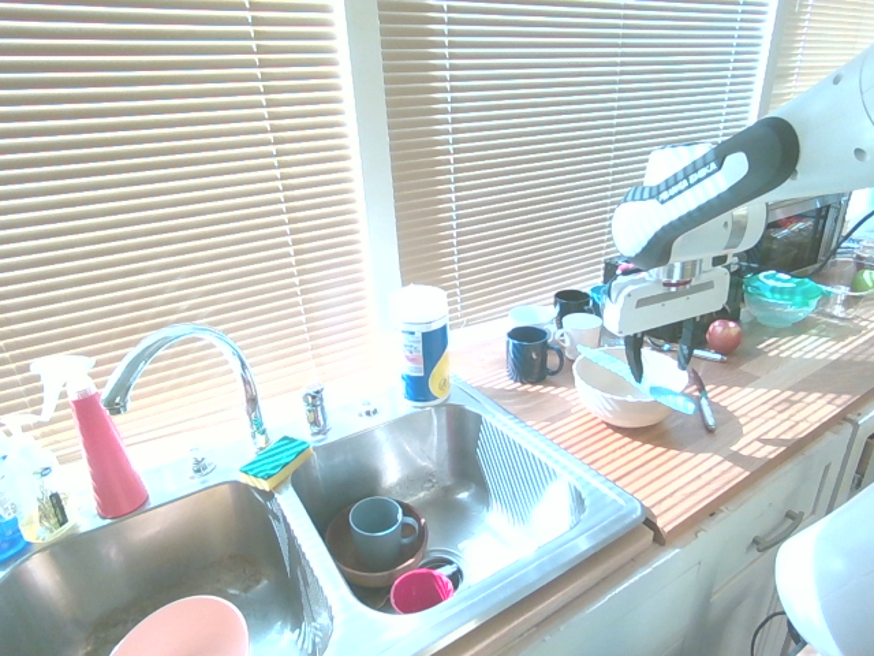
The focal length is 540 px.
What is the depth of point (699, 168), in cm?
52.1
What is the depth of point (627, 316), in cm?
76.5
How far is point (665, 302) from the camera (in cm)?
77.9
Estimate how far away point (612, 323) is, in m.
0.768
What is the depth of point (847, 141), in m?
0.418
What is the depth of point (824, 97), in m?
0.429
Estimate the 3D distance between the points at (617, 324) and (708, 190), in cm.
27.9
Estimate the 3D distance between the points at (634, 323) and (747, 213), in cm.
21.3
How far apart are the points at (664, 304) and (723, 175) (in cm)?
30.6
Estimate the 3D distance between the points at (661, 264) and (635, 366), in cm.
23.4
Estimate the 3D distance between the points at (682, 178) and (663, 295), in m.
0.265
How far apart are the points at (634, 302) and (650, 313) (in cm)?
3.5
